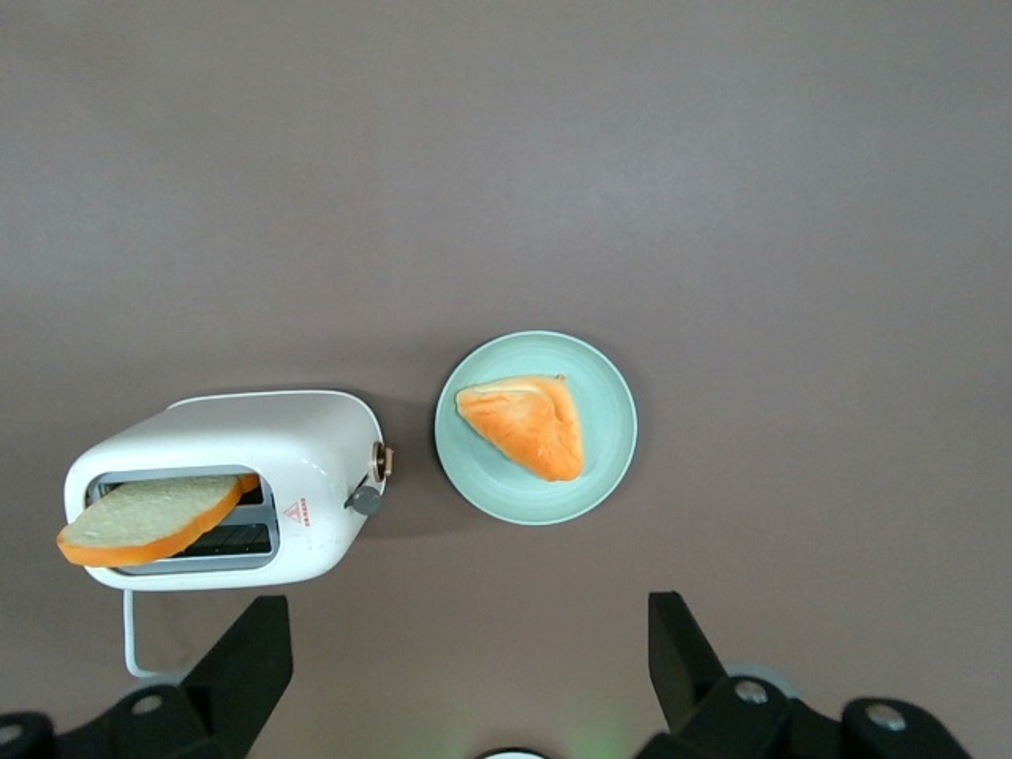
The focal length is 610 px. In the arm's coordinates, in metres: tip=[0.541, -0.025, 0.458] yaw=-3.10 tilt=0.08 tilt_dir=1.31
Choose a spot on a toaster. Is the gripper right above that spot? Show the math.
Toaster: at (324, 459)
Where the gripper would land: (515, 342)
Error right in the picture ~ -0.149 m
Error up in the picture ~ -0.072 m
Picture right, in the arm's axes = (cos(yaw), sin(yaw)) = (cos(-3.10), sin(-3.10)) = (-0.999, -0.042)
Picture up, in the arm's axes = (-sin(yaw), cos(yaw)) = (0.042, -0.999)
Move = error right * picture right + error up * picture up = -0.149 * (-0.999, -0.042) + (-0.072) * (0.042, -0.999) = (0.146, 0.078) m
Target = tip + move = (0.541, -0.025) + (0.146, 0.078) = (0.687, 0.053) m
Length of the move = sqrt(0.146**2 + 0.078**2) = 0.166 m
Lined up (within 0.02 m)? 0.166 >= 0.02, so no
